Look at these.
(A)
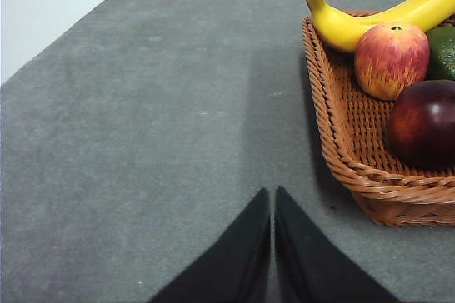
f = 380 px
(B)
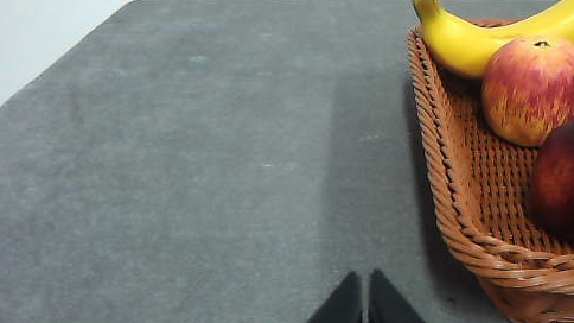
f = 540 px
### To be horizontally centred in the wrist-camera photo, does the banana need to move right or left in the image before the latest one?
Left.

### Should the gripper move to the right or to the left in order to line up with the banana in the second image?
Right.

